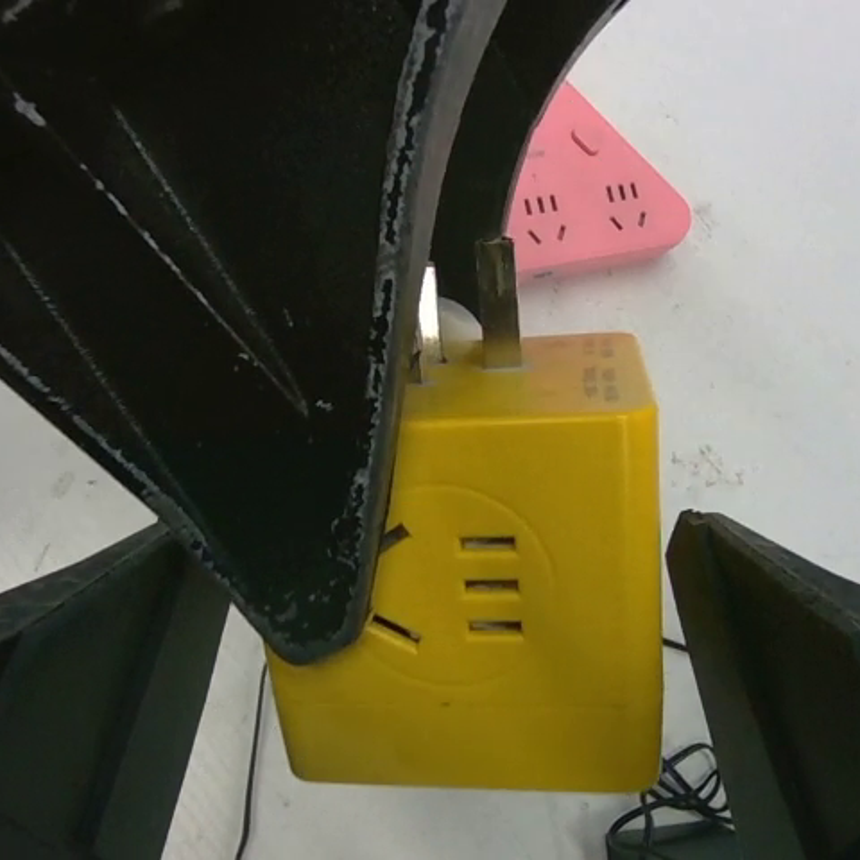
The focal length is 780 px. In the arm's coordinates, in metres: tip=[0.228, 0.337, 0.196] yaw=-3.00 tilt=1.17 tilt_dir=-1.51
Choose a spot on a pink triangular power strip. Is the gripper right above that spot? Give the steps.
Pink triangular power strip: pixel (597, 210)
Spot straight below the gripper: (451, 523)
Error right in the picture ≈ 0.095 m
Error up in the picture ≈ 0.175 m
Picture right, in the arm's axes = (cos(yaw), sin(yaw)) = (cos(-3.00), sin(-3.00)) = (-0.990, -0.141)
Picture up, in the arm's axes = (-sin(yaw), cos(yaw)) = (0.141, -0.990)
Move = error right × picture right + error up × picture up = 0.095 × (-0.990, -0.141) + 0.175 × (0.141, -0.990) = (-0.069, -0.187) m
Target = tip + move = (0.228, 0.337) + (-0.069, -0.187) = (0.159, 0.150) m
Length of the move = √((-0.069)² + (-0.187)²) = 0.199 m
Lined up (within 0.02 m)? 0.199 ≥ 0.02, so no
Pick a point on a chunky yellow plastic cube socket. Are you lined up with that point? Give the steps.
Chunky yellow plastic cube socket: pixel (491, 690)
Spot straight below the gripper: (451, 523)
Error right in the picture ≈ 0.000 m
Error up in the picture ≈ -0.028 m
Picture right, in the arm's axes = (cos(yaw), sin(yaw)) = (cos(-3.00), sin(-3.00)) = (-0.990, -0.141)
Picture up, in the arm's axes = (-sin(yaw), cos(yaw)) = (0.141, -0.990)
Move = error right × picture right + error up × picture up = 0.000 × (-0.990, -0.141) + (-0.028) × (0.141, -0.990) = (-0.004, 0.028) m
Target = tip + move = (0.228, 0.337) + (-0.004, 0.028) = (0.224, 0.365) m
Length of the move = √((-0.004)² + 0.028²) = 0.028 m
Lined up (within 0.02 m)? 0.028 ≥ 0.02, so no
